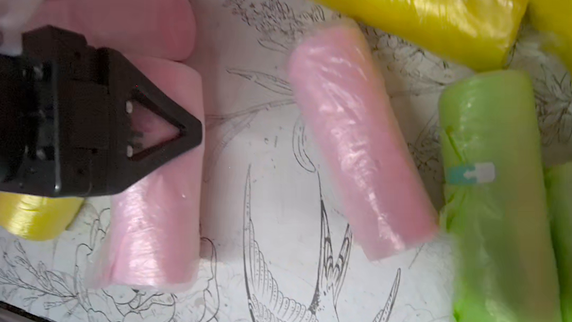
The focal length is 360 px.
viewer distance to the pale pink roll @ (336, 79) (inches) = 8.4
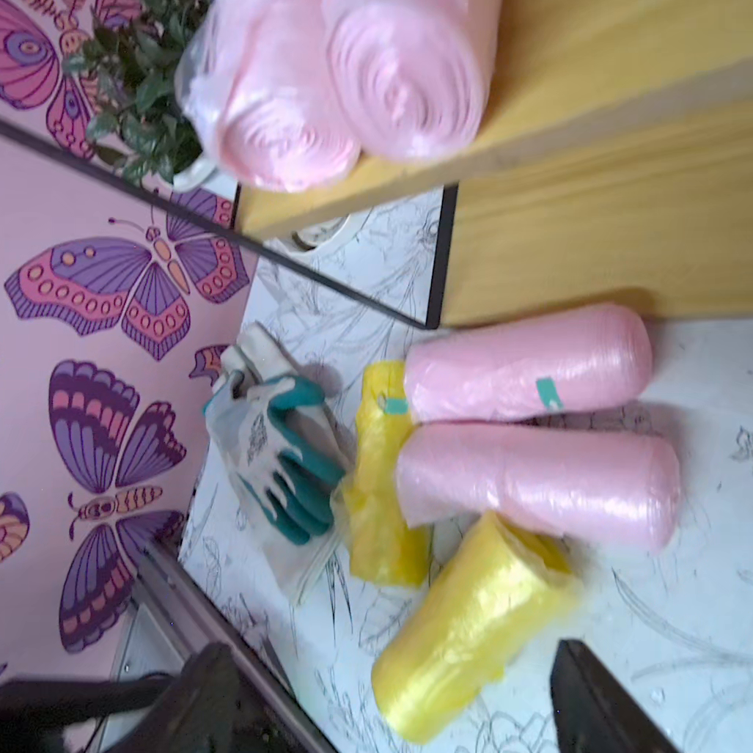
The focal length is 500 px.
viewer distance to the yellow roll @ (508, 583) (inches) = 9.8
